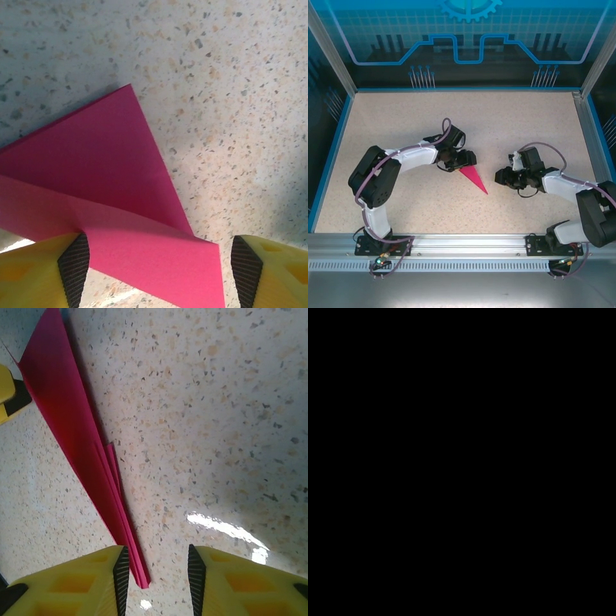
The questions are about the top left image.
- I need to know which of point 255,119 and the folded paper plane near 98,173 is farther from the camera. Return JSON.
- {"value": "point 255,119"}
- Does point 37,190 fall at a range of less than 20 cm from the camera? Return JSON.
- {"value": true}
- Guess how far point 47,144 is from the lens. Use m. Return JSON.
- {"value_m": 0.09}
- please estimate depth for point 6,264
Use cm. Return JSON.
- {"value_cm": 7}
